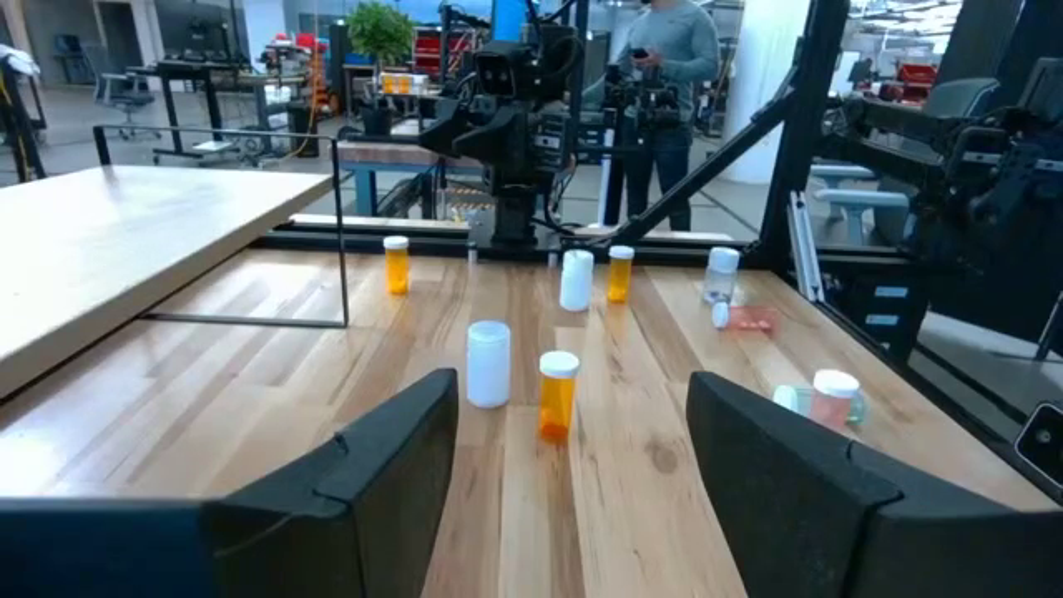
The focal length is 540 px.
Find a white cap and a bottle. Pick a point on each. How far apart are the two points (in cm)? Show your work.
White cap: at (836, 384), depth ≈ 35.4 cm
Bottle: at (721, 273), depth ≈ 61.6 cm
Difference in the image plane ≈ 9.0 cm
Depth difference = 61.6 − 35.4 = 26.2 cm
Distance = √(difference in the image plane² + depth difference²) = √(9.0² + 26.2²) = 27.7 cm
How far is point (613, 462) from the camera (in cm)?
36.2
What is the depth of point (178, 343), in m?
0.480
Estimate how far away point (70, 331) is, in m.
0.195
